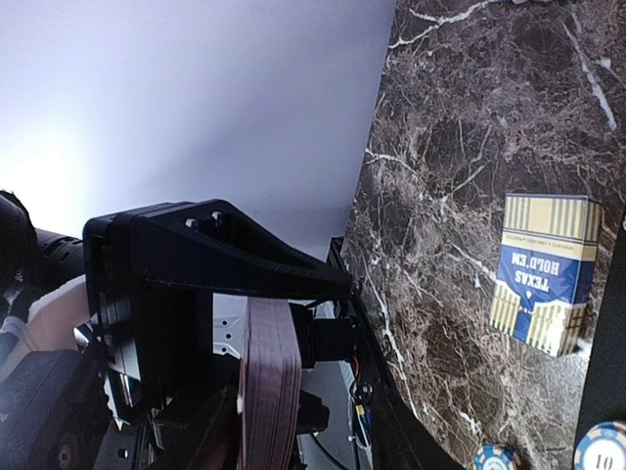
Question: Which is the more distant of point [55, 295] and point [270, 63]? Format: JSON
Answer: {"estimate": "point [270, 63]"}

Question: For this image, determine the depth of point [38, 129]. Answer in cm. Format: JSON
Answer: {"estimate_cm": 43.0}

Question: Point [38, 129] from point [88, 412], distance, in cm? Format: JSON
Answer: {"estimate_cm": 57.7}

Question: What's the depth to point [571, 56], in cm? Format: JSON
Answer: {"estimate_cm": 14.6}

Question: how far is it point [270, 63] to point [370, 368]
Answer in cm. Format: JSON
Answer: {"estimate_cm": 45.1}

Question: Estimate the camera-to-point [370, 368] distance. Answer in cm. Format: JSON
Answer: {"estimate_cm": 40.1}

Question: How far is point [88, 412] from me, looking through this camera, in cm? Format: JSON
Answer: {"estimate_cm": 7.6}

